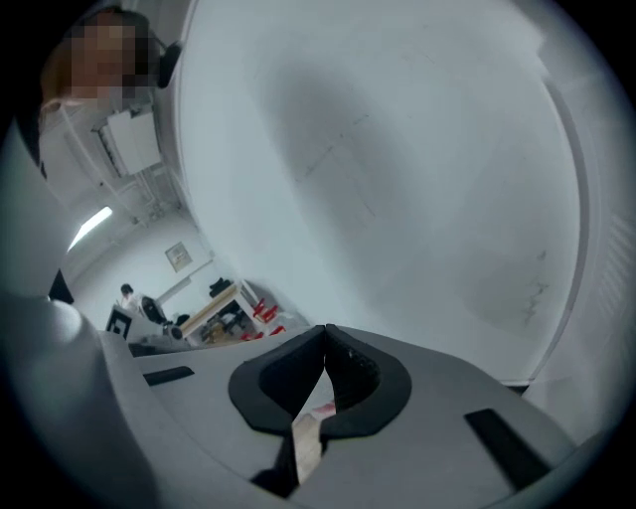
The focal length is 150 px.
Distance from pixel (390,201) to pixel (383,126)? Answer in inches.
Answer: approx. 4.5 inches
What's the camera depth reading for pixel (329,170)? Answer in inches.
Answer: approx. 10.5 inches
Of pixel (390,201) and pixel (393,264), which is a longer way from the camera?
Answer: pixel (393,264)
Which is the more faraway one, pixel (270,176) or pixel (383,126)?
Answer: pixel (270,176)
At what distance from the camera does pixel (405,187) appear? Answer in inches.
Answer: approx. 7.8 inches
